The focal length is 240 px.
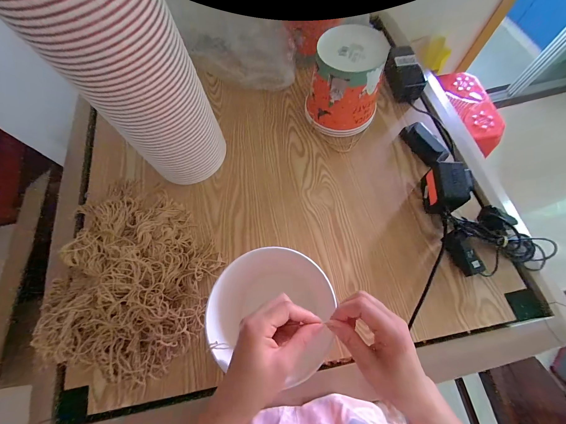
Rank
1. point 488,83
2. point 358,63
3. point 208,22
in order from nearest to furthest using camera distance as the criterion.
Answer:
1. point 358,63
2. point 208,22
3. point 488,83

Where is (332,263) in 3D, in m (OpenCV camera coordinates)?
(0.092, 0.096, 0.445)

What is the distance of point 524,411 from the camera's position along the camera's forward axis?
0.667 m

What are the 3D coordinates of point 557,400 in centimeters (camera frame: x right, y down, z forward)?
(72.5, 49.8, 63.1)

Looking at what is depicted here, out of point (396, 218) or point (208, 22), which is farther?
point (208, 22)

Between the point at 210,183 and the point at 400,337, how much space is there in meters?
0.435

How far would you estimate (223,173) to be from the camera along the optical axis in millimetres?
525

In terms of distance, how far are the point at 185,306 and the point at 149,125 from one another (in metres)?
0.319

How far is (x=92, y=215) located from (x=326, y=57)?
0.537 metres

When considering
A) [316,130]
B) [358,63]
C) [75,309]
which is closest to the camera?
[75,309]

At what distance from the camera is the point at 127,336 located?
38.0 cm

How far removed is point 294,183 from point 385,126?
0.256m

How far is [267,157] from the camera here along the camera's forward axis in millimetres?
538

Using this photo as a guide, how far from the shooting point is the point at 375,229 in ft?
1.536

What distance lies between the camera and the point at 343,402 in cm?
34.8

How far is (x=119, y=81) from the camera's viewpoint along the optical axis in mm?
342

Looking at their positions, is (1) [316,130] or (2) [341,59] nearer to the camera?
(2) [341,59]

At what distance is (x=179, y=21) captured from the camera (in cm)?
61.8

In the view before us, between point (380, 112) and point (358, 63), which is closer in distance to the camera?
point (358, 63)

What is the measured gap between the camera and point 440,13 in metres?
0.901

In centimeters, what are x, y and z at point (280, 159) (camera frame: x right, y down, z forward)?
(-0.5, -11.8, 53.5)

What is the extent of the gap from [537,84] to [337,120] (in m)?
1.937

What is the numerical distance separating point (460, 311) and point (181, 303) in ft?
1.565
